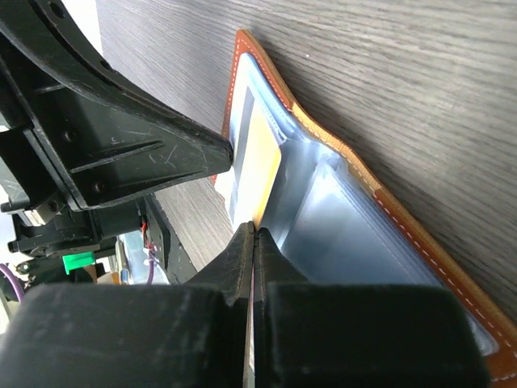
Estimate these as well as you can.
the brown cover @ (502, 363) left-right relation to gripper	right
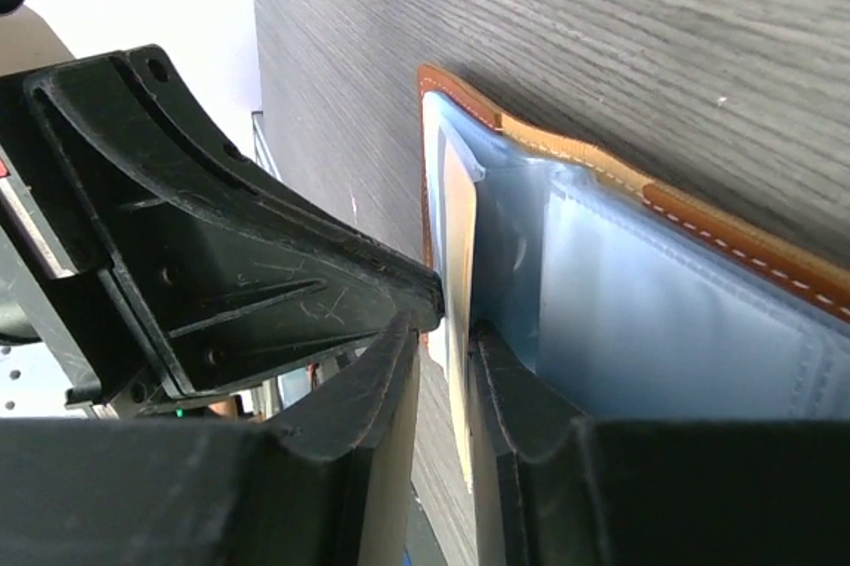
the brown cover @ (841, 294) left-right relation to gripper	right
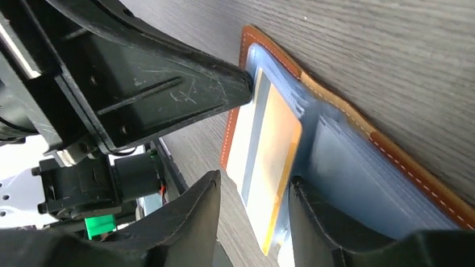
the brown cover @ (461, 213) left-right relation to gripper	right
